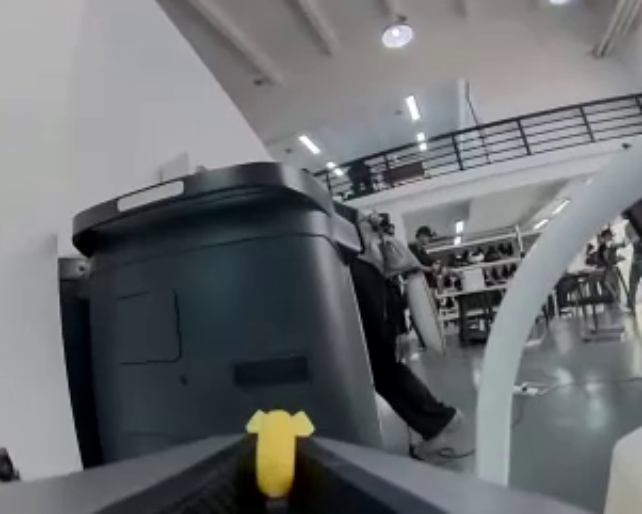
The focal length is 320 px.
How far into the scene is pixel [425, 47], counting from the camera in m? Number only.
4.90
is pixel [154, 207] more distant from the lens than pixel [485, 182]
(yes/no)
No
Pixel [404, 489] and pixel [242, 20]: which of them is farther from the lens?
pixel [242, 20]
Range to pixel [536, 416] in m? Number only.
1.63
Report the depth value at pixel [530, 167]. (in m) Number only.
4.90
If you measured straight from pixel [404, 489] to pixel [530, 167] with a ruler, what would you get in m? Number only.
6.15
